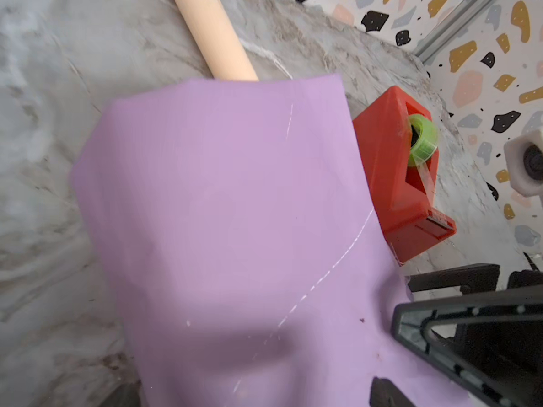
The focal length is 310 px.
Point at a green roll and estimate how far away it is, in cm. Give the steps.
Pixel: (425, 134)
Edge pixels: (422, 115), (424, 162)
Apparent size = √((424 - 422)² + (162 - 115)²) = 47 px
Physical size ≈ 4.1 cm
Distance from the camera = focal length × physical size / apparent size = 310 × 4.1 / 47 = 27.0 cm
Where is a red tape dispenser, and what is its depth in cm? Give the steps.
Pixel: (395, 136)
Edge pixels: (385, 91), (424, 251)
Apparent size = √((424 - 385)² + (251 - 91)²) = 165 px
Physical size ≈ 15.3 cm
Distance from the camera = focal length × physical size / apparent size = 310 × 15.3 / 165 = 28.7 cm
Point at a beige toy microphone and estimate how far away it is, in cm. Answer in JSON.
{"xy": [218, 50], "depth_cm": 25.1}
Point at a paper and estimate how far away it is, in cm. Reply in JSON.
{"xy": [258, 286], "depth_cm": 11.8}
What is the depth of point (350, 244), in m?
0.15
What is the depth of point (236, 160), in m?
0.12
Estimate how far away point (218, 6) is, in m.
0.26
